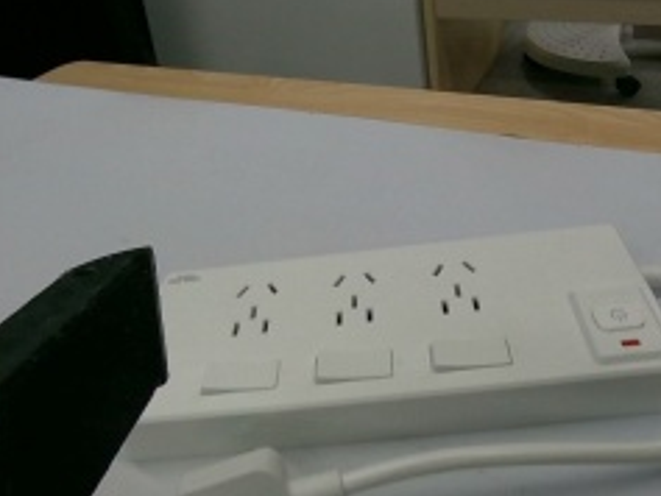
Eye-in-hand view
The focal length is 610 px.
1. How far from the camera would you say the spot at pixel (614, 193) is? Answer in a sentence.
From the viewpoint of this photo, the spot at pixel (614, 193) is 324 mm away.
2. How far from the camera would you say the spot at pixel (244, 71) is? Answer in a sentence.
From the viewpoint of this photo, the spot at pixel (244, 71) is 1706 mm away.
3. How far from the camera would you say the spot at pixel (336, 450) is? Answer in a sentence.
From the viewpoint of this photo, the spot at pixel (336, 450) is 232 mm away.
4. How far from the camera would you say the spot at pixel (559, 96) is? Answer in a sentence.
From the viewpoint of this photo, the spot at pixel (559, 96) is 1658 mm away.
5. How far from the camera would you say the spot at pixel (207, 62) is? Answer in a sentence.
From the viewpoint of this photo, the spot at pixel (207, 62) is 1733 mm away.
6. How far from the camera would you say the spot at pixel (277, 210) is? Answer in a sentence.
From the viewpoint of this photo, the spot at pixel (277, 210) is 369 mm away.
